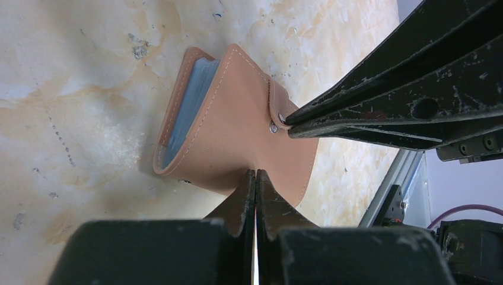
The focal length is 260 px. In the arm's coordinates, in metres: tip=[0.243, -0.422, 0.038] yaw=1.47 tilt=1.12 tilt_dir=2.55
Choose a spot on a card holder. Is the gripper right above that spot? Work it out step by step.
Card holder: pixel (236, 139)
Going straight down, the gripper lands at: (227, 173)
Offset right in the picture: about -0.016 m, after correcting for the viewing angle (in raw pixels, the point is right of the landing spot)
Offset up in the picture: about 0.020 m
Picture right, in the arm's axes = (cos(yaw), sin(yaw)) = (cos(1.47), sin(1.47)) = (0.101, 0.995)
Picture up, in the arm's axes = (-sin(yaw), cos(yaw)) = (-0.995, 0.101)
Move = offset right * picture right + offset up * picture up = -0.016 * (0.101, 0.995) + 0.020 * (-0.995, 0.101) = (-0.022, -0.014) m
Goal = tip + move = (0.243, -0.422) + (-0.022, -0.014) = (0.221, -0.436) m
Distance to move = sqrt((-0.022)^2 + (-0.014)^2) = 0.026 m
Lined up (within 0.02 m)? 0.026 >= 0.02, so no
